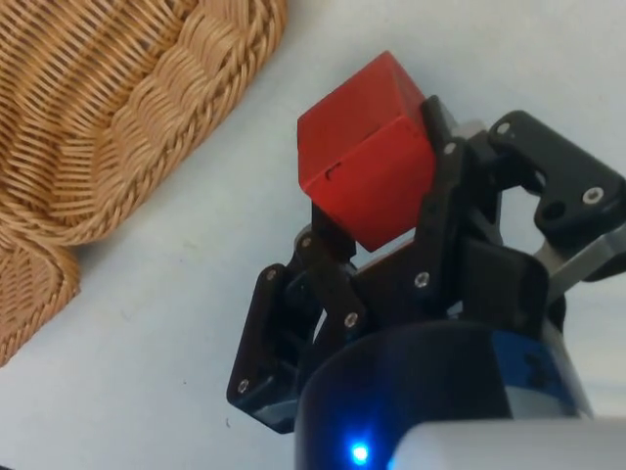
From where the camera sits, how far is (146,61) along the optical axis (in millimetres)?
310

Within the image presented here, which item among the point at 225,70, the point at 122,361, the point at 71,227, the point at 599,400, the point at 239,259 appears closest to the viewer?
the point at 225,70

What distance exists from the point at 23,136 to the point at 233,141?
11.5 cm

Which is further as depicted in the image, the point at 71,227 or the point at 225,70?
the point at 71,227

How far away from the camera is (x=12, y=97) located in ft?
1.064

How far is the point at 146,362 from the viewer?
515 mm

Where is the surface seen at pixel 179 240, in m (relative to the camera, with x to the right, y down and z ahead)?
(-0.096, -0.004, 0.420)

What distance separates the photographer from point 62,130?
13.29 inches

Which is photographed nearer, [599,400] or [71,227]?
[71,227]

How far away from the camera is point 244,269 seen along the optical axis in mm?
440

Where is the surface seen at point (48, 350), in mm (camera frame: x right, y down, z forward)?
(-223, 88, 503)

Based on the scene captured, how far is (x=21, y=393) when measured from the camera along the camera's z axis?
545 millimetres

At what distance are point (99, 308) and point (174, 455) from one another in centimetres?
23.0

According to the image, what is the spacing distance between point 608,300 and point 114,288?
0.378 meters

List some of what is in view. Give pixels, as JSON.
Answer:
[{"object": "cube", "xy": [367, 147]}]

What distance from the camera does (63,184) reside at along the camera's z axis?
12.94 inches

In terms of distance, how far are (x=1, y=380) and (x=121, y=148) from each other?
1.063 ft

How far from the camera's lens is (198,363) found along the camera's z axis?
1.694ft
